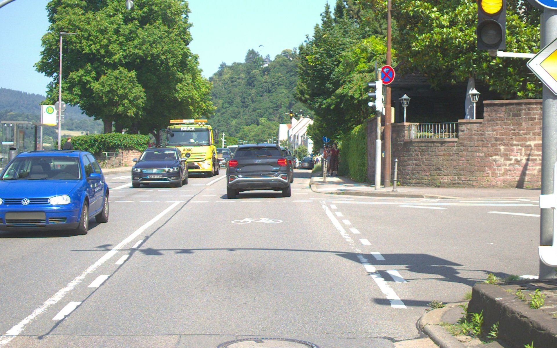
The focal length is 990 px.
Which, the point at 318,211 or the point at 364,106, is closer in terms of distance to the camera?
the point at 318,211

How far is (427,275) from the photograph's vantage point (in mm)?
11420

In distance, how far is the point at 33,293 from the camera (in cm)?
1016

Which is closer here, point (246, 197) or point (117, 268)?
point (117, 268)

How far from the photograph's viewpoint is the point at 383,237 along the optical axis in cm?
1566

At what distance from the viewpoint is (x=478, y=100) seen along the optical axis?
3421cm

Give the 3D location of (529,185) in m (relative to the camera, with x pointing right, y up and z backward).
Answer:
(7.15, -0.42, -28.08)

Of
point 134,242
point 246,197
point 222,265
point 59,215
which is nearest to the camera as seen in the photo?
point 222,265

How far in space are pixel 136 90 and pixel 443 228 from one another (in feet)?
209

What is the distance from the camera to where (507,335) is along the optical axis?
7134 mm

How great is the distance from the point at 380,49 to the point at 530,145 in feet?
61.3

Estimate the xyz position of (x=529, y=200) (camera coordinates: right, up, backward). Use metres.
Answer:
(5.83, -0.70, -22.94)

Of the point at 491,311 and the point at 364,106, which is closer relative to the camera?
the point at 491,311

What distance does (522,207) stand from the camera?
840 inches

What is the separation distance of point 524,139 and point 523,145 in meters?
0.19

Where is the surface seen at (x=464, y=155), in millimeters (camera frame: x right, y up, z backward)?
(5511, 449, -29204)

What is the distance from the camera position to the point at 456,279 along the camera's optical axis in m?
11.2

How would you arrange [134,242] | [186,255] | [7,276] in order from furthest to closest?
[134,242]
[186,255]
[7,276]

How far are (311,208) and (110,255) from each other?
28.9 ft

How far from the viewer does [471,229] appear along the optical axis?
17.1 meters

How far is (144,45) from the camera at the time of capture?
260 feet

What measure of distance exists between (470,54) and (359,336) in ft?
76.9

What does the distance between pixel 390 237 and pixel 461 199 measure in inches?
330
